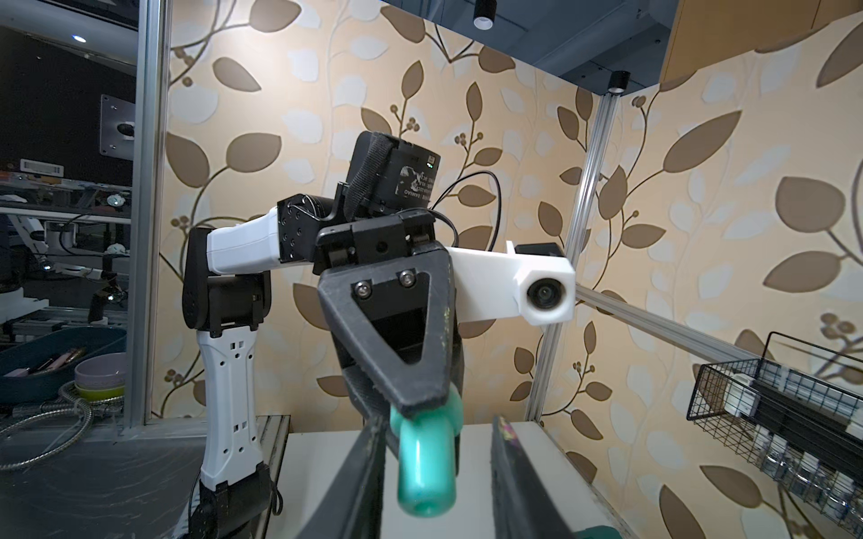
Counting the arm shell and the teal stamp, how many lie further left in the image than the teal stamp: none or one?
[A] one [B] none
A

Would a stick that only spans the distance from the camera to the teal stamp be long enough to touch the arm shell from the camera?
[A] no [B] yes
A

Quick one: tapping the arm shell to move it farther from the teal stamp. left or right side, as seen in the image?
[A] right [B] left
A

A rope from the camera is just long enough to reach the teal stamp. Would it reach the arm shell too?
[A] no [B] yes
A

